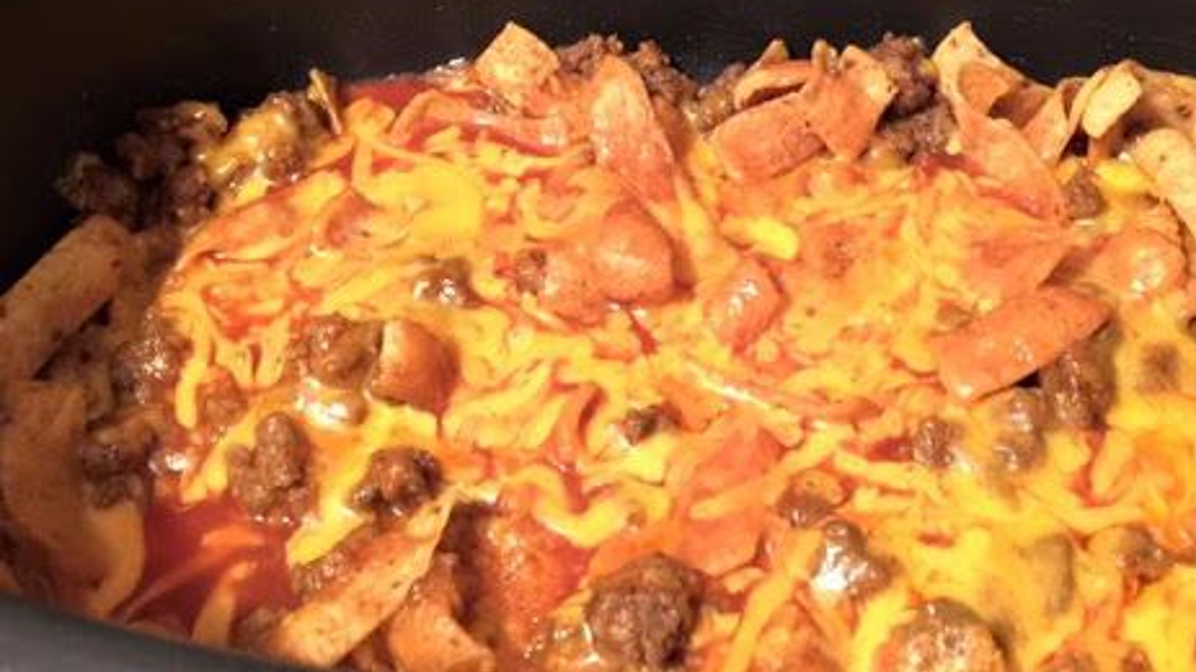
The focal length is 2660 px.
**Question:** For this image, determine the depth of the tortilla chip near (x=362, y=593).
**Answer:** 460 millimeters

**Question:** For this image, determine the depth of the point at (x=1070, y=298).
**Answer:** 510 millimeters

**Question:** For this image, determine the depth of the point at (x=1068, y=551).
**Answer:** 481 millimeters

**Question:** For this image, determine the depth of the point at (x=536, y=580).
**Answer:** 484 millimeters

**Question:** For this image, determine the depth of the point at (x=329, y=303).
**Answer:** 519 millimeters

